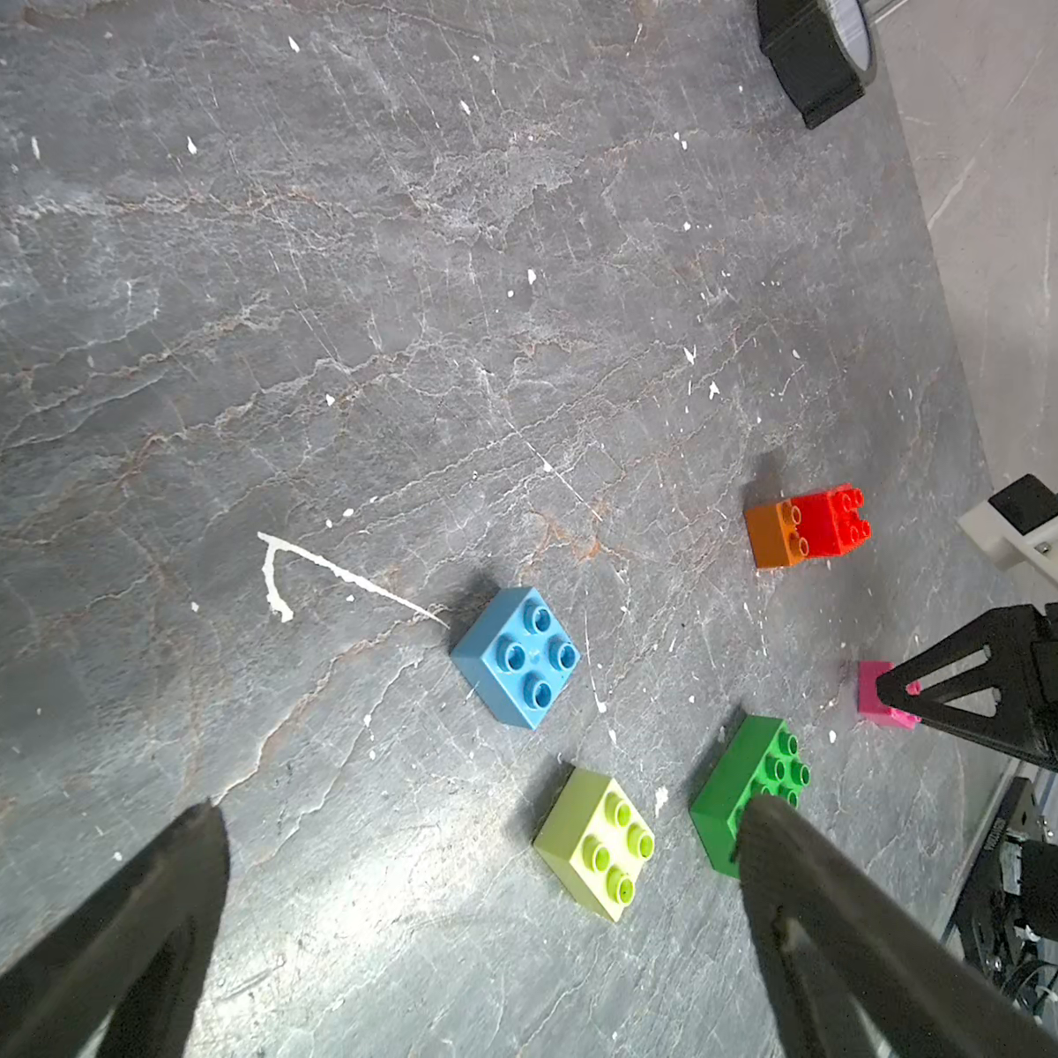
| the yellow-green brick located at <595, 843> breadth | 3.7 cm |
